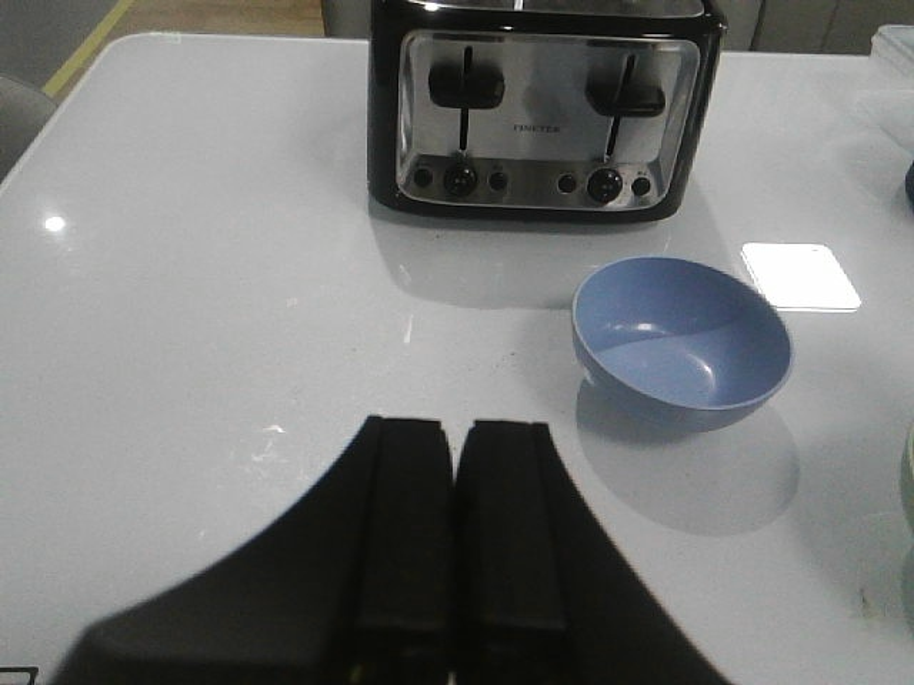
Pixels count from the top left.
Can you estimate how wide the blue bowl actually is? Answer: From the image, the width of the blue bowl is estimated at 5.2 inches.
